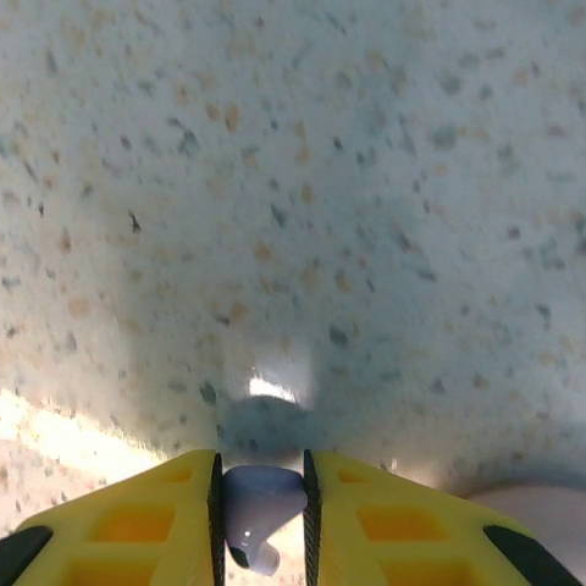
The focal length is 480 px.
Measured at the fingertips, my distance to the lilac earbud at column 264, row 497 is 0.9 centimeters.
